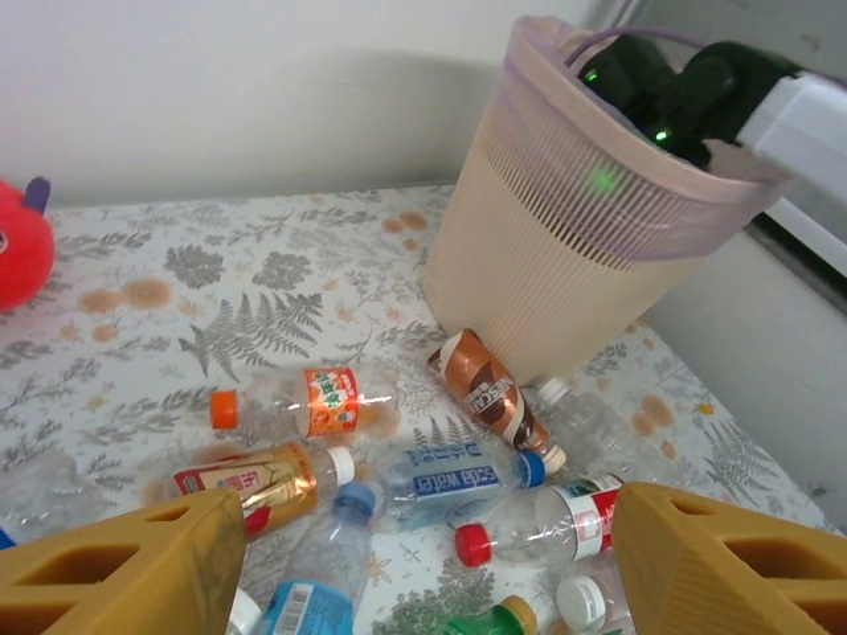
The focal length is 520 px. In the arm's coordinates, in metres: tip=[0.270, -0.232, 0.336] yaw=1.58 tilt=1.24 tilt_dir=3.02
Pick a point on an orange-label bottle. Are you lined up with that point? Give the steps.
Orange-label bottle: at (311, 401)
Spot straight below the gripper: below the picture
Offset right in the picture ≈ 0.000 m
Offset up in the picture ≈ 0.204 m
Picture right, in the arm's axes = (cos(yaw), sin(yaw)) = (cos(1.58), sin(1.58)) = (-0.009, 1.000)
Picture up, in the arm's axes = (-sin(yaw), cos(yaw)) = (-1.000, -0.009)
Move = offset right * picture right + offset up * picture up = 0.000 * (-0.009, 1.000) + 0.204 * (-1.000, -0.009) = (-0.204, -0.002) m
Goal = tip + move = (0.270, -0.232) + (-0.204, -0.002) = (0.066, -0.234) m
Length of the move = sqrt((-0.204)^2 + (-0.002)^2) = 0.204 m
Lined up (within 0.02 m)? 0.204 >= 0.02, so no
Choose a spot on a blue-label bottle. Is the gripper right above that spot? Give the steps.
Blue-label bottle: at (444, 480)
Spot straight below the gripper: below the picture
Offset right in the picture ≈ 0.111 m
Offset up in the picture ≈ 0.155 m
Picture right, in the arm's axes = (cos(yaw), sin(yaw)) = (cos(1.58), sin(1.58)) = (-0.009, 1.000)
Picture up, in the arm's axes = (-sin(yaw), cos(yaw)) = (-1.000, -0.009)
Move = offset right * picture right + offset up * picture up = 0.111 * (-0.009, 1.000) + 0.155 * (-1.000, -0.009) = (-0.156, 0.110) m
Goal = tip + move = (0.270, -0.232) + (-0.156, 0.110) = (0.114, -0.122) m
Length of the move = sqrt((-0.156)^2 + 0.110^2) = 0.191 m
Lined up (within 0.02 m)? 0.191 >= 0.02, so no
